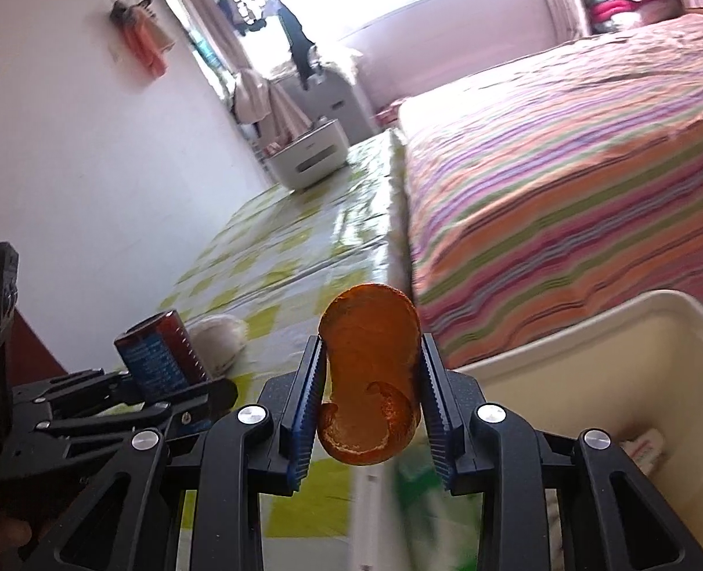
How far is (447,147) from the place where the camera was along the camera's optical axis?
0.59 metres

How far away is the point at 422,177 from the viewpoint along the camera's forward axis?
1.885ft

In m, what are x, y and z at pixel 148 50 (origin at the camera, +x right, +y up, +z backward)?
(-0.844, 0.932, -1.037)

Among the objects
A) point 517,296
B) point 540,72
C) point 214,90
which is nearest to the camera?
point 517,296

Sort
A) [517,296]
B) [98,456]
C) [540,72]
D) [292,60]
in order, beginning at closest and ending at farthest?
1. [98,456]
2. [517,296]
3. [540,72]
4. [292,60]

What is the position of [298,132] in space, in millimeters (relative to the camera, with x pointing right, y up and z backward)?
(-307, 857, -1859)

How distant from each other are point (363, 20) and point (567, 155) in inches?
103.26

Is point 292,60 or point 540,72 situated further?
point 292,60

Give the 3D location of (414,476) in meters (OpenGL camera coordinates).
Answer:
(0.036, -0.115, -0.188)

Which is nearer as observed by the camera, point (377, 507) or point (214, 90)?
point (377, 507)

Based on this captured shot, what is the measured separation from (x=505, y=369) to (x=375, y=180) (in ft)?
1.70

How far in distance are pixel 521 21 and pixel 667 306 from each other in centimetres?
297.1

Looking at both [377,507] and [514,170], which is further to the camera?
[514,170]

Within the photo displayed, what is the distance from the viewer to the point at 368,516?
0.515ft

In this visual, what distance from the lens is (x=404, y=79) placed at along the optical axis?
7.864ft

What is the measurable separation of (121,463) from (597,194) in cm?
40.8

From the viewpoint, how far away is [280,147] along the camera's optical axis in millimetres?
882

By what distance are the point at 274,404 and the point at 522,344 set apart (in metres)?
0.35

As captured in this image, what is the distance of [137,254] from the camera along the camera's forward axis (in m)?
0.93

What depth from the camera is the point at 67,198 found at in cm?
72.3

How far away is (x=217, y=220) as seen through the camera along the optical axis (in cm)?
134.9

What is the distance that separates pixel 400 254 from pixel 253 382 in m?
0.23

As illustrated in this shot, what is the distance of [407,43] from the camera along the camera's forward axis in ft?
7.33
